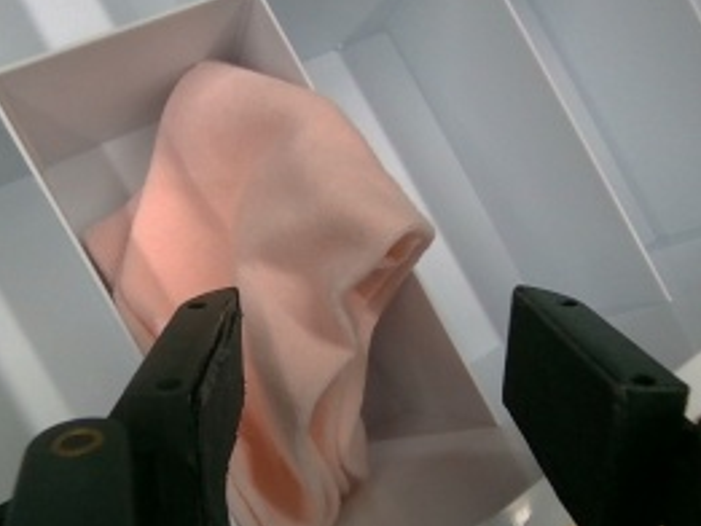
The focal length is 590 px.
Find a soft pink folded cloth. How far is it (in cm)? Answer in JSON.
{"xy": [277, 250], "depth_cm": 11.7}
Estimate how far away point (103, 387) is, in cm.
15.6
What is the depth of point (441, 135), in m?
0.195
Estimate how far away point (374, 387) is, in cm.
16.5
